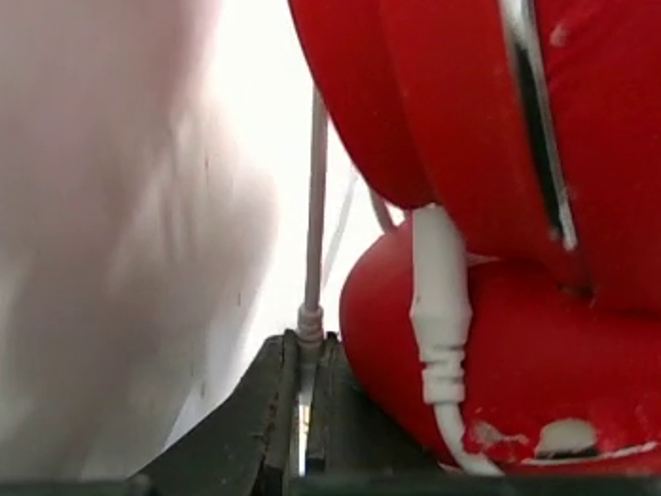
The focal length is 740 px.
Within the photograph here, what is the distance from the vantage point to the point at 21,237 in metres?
0.09

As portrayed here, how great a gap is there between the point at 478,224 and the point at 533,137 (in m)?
0.01

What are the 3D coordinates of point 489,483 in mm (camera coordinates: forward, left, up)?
(34, -7, -11)

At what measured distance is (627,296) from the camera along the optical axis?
8.5cm

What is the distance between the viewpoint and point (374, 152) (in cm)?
9.2

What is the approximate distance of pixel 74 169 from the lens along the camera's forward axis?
0.335ft

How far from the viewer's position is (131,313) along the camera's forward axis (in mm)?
121

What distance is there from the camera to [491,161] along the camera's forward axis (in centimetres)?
7.9

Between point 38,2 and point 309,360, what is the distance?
0.233ft

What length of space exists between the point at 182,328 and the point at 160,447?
0.073 feet

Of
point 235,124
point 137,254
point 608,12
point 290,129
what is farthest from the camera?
point 290,129

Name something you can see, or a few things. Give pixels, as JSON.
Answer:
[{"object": "thin white cable", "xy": [315, 214]}]

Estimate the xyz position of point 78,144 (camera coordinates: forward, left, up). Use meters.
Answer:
(0.103, 0.034, 0.014)

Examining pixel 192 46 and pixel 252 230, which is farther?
pixel 252 230

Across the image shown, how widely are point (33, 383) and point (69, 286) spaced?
1.4 centimetres

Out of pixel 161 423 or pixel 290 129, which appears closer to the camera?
pixel 161 423

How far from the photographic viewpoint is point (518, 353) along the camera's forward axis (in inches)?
3.51

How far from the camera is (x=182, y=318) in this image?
139mm
